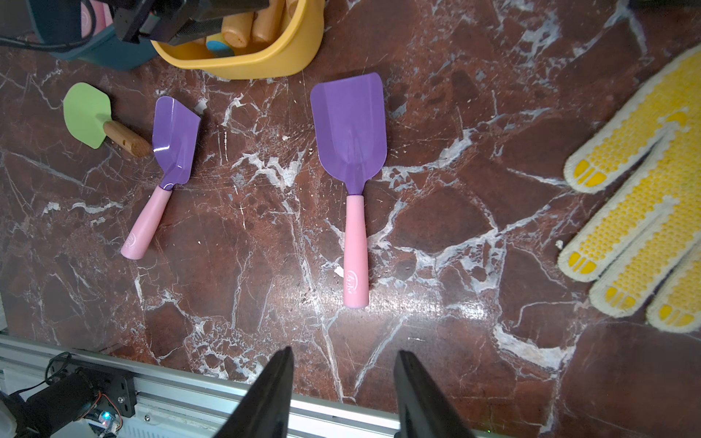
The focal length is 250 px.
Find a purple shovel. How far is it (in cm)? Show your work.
Pixel: (176, 122)
Opposite edges: (146, 249), (181, 104)
Span in pixels = √((181 - 146)² + (249 - 104)²) = 149 px
True span ≈ 18.6 cm
Distance = focal length · true span / span in pixels = 250 · 18.6 / 149 = 31.2 cm
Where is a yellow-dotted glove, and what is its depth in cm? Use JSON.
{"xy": [624, 257], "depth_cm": 19.4}
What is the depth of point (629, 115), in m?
0.181
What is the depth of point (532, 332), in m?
0.224
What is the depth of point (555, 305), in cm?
21.6
